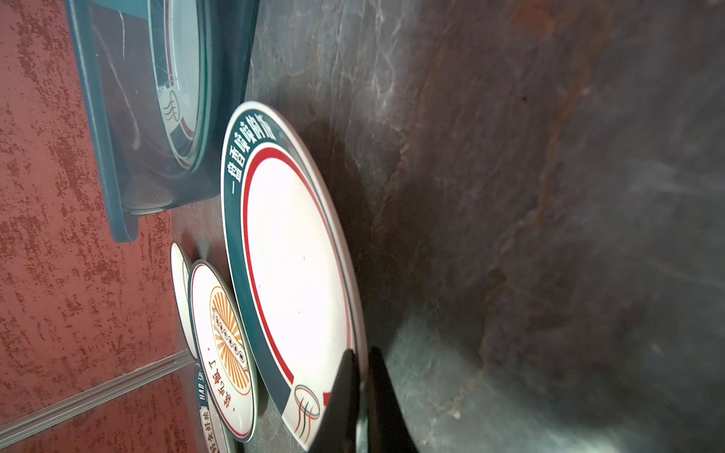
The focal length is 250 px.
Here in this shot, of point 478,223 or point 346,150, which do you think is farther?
point 346,150

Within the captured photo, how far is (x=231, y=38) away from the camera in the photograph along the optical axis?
162 millimetres

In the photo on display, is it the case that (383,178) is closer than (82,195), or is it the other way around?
(383,178)

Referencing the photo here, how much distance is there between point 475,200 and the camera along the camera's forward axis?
81mm

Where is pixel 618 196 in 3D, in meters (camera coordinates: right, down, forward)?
(0.060, -0.005, 0.058)

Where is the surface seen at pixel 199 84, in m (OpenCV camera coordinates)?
(-0.108, -0.087, 0.173)

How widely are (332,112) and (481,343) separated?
11.1 centimetres

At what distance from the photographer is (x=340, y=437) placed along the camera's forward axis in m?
0.060

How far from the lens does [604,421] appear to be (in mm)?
65

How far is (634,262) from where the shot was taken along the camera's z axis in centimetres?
5.8

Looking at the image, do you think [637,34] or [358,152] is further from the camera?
[358,152]

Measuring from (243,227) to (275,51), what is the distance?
0.365 feet

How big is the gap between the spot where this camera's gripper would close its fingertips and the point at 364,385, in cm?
1.7

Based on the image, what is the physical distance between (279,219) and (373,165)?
0.078m

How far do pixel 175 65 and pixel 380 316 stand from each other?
0.310m

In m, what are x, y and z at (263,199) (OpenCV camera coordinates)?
(-0.061, -0.012, 0.164)

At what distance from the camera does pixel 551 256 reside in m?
0.069

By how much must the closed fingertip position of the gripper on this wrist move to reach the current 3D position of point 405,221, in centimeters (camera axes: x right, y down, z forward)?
(2.0, -5.0, 0.7)

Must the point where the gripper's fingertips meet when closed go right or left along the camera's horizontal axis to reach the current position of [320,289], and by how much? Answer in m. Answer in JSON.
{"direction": "left", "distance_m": 0.019}

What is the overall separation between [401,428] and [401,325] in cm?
5.0

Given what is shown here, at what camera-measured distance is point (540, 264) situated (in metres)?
0.071

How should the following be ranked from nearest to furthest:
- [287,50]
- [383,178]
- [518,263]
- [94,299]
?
[518,263]
[383,178]
[287,50]
[94,299]

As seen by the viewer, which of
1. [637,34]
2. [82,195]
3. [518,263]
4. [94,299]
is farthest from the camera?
[94,299]

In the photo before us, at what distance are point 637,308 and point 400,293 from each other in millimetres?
69

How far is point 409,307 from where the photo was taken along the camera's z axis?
10.6 centimetres

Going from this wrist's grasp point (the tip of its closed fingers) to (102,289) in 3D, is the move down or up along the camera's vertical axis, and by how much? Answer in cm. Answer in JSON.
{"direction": "down", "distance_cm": 9.1}

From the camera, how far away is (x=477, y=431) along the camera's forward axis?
0.090 meters
